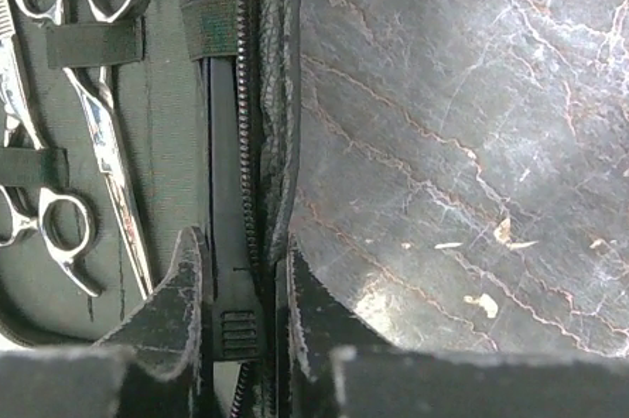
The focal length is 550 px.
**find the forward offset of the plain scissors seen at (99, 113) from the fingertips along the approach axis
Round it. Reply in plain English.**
The forward distance from the fingertips along the tool axis to the plain scissors seen at (99, 113) is 7 centimetres.

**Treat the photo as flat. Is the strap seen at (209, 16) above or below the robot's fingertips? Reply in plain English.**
In the photo, the strap seen at (209, 16) is above the robot's fingertips.

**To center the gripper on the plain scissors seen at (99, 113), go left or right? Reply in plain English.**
In this image, the plain scissors seen at (99, 113) sits on the gripper's left.

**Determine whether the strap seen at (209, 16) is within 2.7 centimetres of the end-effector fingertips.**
no

